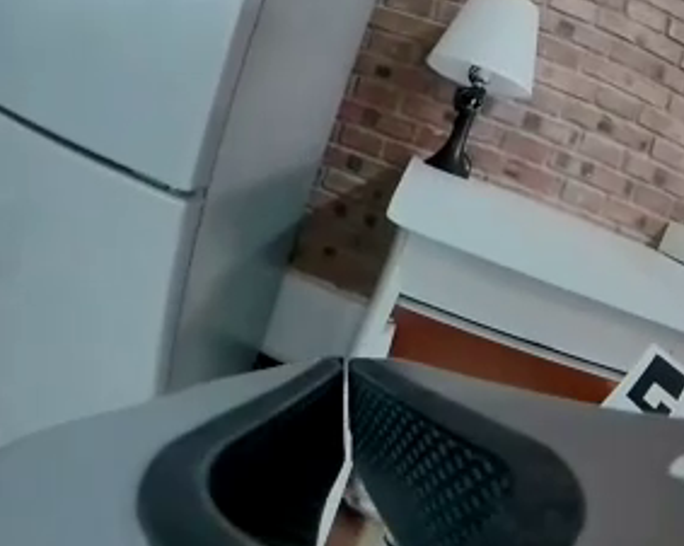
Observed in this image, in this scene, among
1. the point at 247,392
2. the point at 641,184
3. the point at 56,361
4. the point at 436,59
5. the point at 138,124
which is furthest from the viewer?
the point at 641,184

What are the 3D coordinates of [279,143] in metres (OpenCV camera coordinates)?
(-0.088, -0.175, 0.474)

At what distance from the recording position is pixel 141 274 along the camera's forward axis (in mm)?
336

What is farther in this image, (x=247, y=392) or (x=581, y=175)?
(x=581, y=175)

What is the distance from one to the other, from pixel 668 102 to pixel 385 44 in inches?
27.62

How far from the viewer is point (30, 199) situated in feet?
1.10

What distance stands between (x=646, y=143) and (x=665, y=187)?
0.12 m

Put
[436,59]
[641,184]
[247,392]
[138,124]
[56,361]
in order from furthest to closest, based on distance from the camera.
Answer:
1. [641,184]
2. [436,59]
3. [56,361]
4. [138,124]
5. [247,392]

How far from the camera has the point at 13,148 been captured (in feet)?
1.04

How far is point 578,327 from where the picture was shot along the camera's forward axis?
32.7cm

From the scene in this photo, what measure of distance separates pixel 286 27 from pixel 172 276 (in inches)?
11.12

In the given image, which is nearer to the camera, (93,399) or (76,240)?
(76,240)

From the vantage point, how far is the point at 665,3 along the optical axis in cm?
52.8

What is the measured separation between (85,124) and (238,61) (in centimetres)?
16.3

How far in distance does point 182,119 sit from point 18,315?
1.316 ft

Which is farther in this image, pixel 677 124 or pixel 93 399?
pixel 677 124

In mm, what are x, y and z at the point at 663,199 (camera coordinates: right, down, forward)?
(783, -138, 708)

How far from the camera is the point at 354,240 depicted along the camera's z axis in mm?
915

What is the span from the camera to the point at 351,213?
89.1cm

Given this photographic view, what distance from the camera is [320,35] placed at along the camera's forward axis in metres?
0.43

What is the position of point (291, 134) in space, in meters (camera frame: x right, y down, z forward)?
(-0.076, -0.203, 0.508)

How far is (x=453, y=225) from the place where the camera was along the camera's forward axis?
294mm

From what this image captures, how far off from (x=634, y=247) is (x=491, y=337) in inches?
22.42
